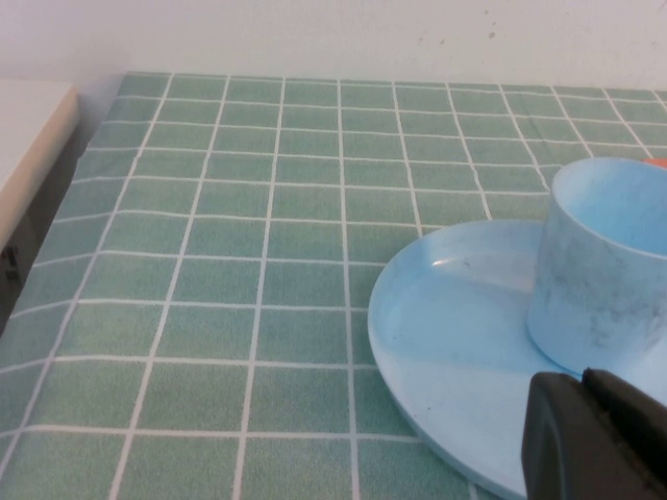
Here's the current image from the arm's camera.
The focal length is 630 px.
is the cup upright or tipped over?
it's upright
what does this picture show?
it shows a blue cup on a blue plate on a green tiled counter, with a dark gripper at the bottom right corner.
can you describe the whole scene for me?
a light blue cup sits on a light blue plate on a green tiled surface with pale grout lines. there's a plain whitish wall at the back and a bit of something reddish peeking out behind the cup. dark gripper fingers poke in at the bottom right.
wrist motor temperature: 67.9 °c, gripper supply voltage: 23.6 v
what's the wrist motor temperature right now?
67.9 °c
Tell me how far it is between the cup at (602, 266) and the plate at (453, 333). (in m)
0.096 m.
